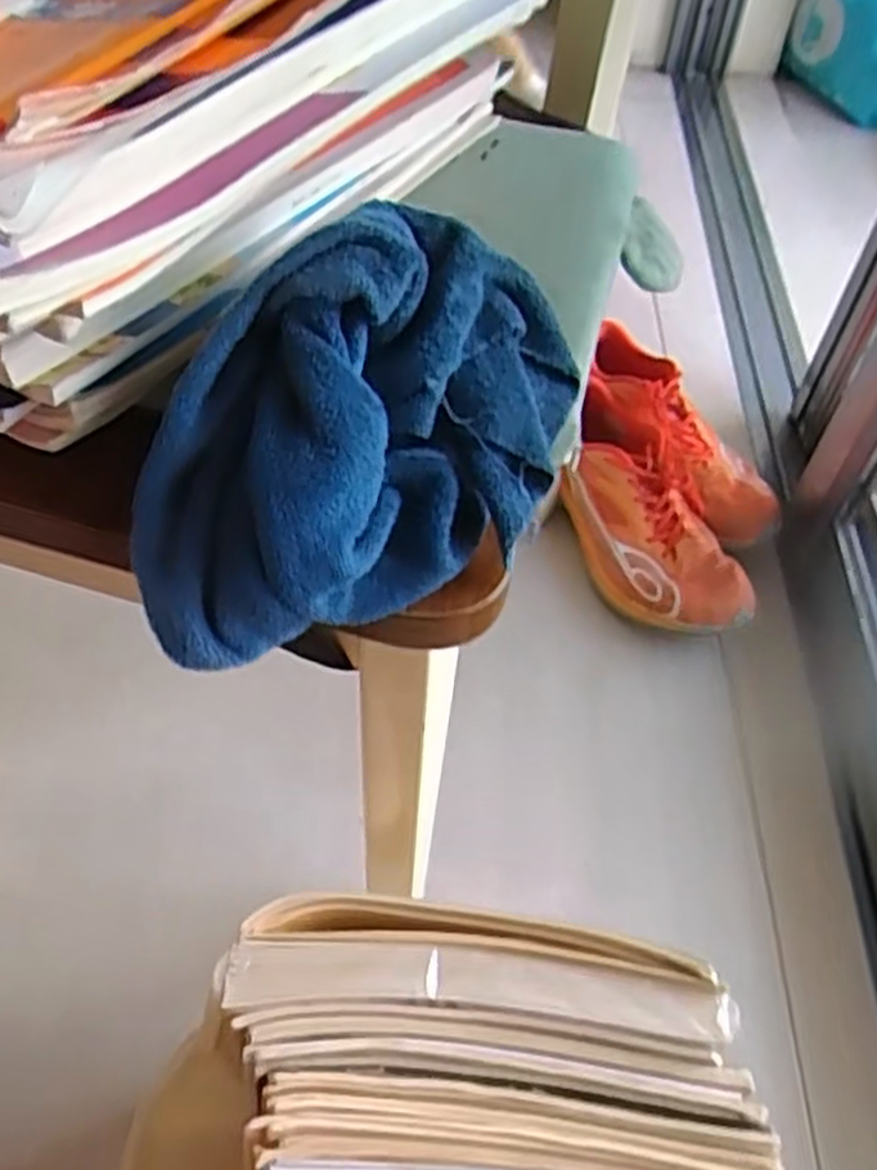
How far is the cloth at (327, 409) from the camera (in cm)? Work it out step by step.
Opposite edges: (359, 208), (359, 627)
Actual span ≈ 13.1 cm
Apparent span = 627 − 208 = 419 px
Focal length ≈ 930 px
Distance = focal length × actual span ÷ apparent span = 930 × 13.1 ÷ 419 = 29.1 cm
